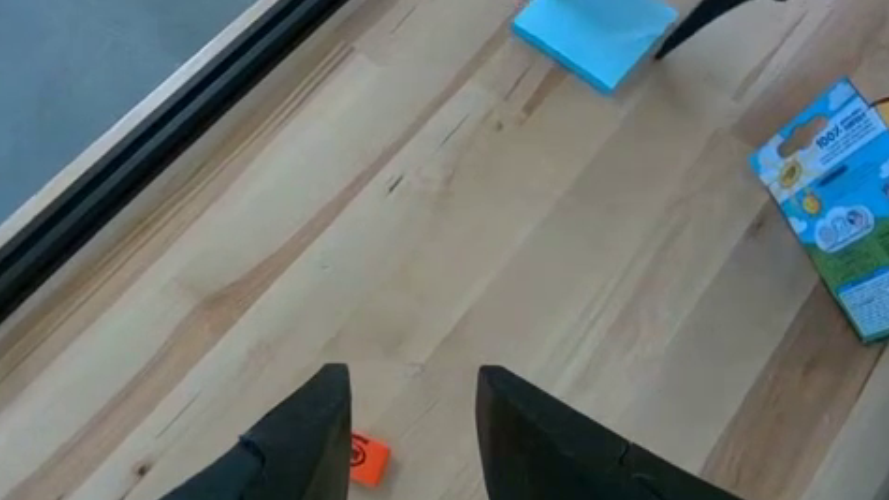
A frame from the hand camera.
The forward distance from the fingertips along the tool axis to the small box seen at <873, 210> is 8in.
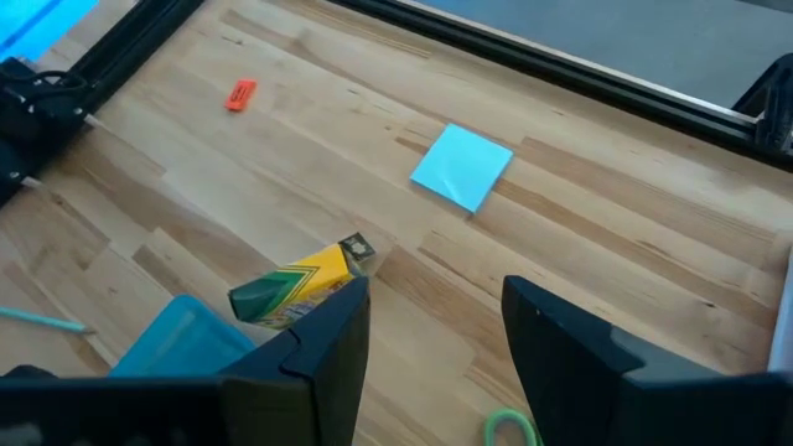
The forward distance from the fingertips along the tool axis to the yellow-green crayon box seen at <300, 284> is 7in.
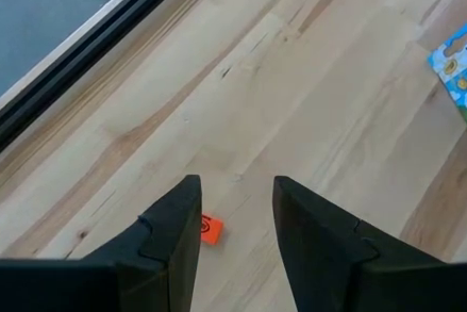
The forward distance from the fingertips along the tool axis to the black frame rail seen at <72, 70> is 10in.
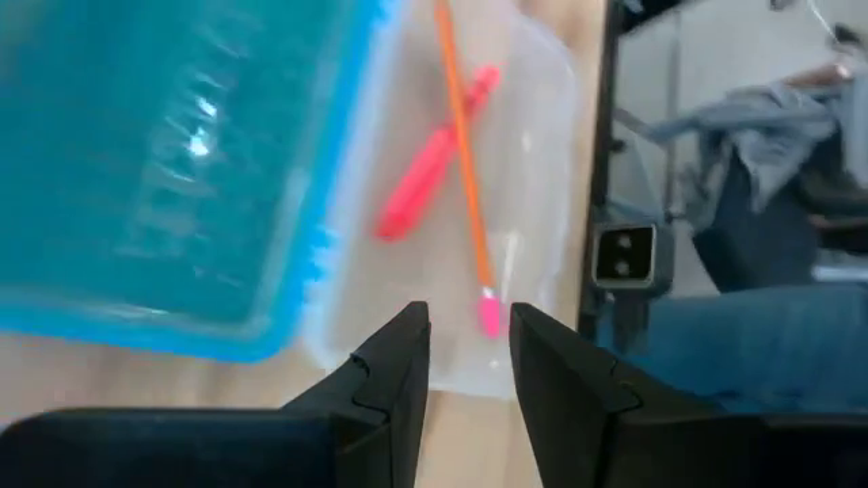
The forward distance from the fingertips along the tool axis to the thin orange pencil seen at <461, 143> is 7in.
